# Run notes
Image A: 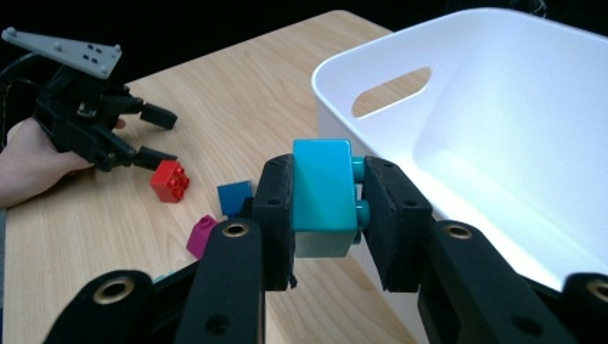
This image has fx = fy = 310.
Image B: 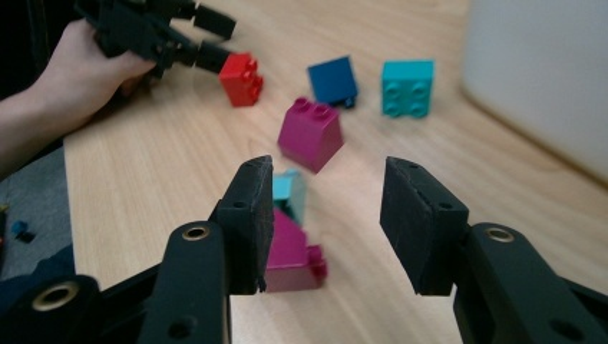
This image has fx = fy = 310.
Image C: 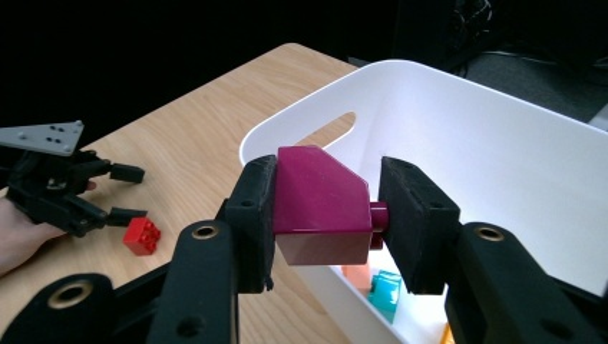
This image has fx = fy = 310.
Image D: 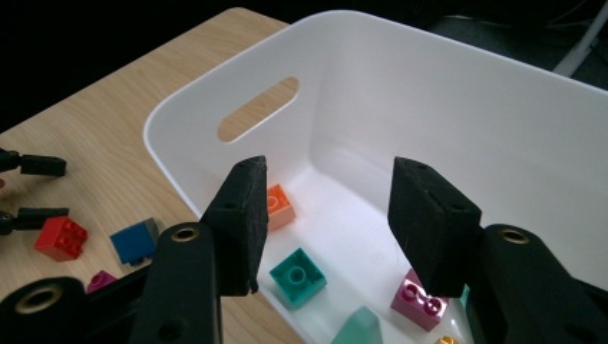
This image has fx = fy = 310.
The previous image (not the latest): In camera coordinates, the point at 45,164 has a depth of three hundred thirteen millimetres.
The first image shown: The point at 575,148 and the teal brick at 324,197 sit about two hundred thirty-eight millimetres from each other.
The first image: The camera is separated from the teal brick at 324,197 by ninety-nine millimetres.
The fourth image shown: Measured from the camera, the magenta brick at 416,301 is two hundred six millimetres away.
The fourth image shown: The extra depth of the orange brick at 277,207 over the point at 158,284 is two hundred twenty-two millimetres.
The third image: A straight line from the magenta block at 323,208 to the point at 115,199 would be four hundred eighteen millimetres long.
